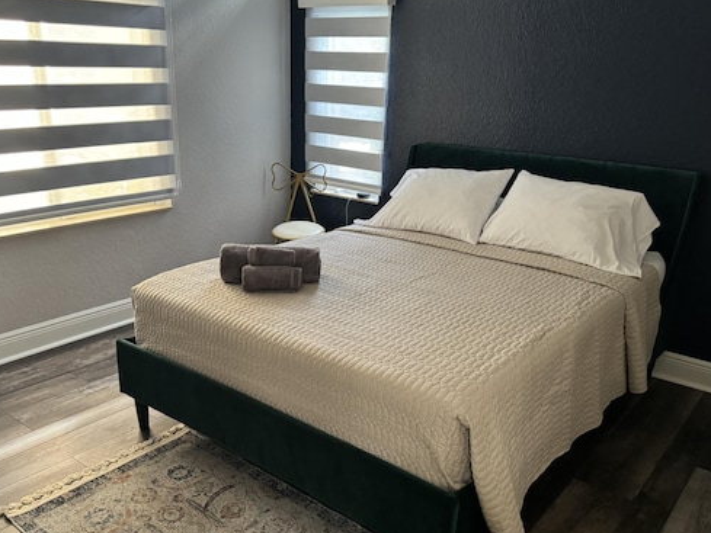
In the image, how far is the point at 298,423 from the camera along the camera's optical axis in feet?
6.48

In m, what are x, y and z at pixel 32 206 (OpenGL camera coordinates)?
(-1.56, 0.29, -3.16)

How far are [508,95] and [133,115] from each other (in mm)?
1977

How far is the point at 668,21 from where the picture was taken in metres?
2.96

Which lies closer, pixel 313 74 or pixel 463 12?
pixel 463 12

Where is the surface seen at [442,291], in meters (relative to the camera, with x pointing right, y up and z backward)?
(0.33, -0.09, -2.47)

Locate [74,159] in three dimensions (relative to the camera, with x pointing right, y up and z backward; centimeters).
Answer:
(-141, 54, -330)

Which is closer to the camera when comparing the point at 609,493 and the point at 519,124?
the point at 609,493

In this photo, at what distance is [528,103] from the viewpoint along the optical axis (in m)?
3.43

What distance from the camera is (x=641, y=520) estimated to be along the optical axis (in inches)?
85.8

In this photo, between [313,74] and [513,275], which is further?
[313,74]

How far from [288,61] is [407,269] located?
85.0 inches

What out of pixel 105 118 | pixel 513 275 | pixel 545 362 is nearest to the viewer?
pixel 545 362

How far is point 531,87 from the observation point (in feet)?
11.2

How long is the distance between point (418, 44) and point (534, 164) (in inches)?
38.6

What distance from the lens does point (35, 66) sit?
3.04m

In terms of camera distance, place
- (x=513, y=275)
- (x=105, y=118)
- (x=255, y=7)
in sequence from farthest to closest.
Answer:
1. (x=255, y=7)
2. (x=105, y=118)
3. (x=513, y=275)

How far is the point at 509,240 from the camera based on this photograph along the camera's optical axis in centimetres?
303

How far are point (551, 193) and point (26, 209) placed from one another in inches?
97.6

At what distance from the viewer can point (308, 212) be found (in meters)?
4.49

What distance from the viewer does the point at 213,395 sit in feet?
7.26

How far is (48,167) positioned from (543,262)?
2359 mm

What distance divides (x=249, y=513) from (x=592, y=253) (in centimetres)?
174
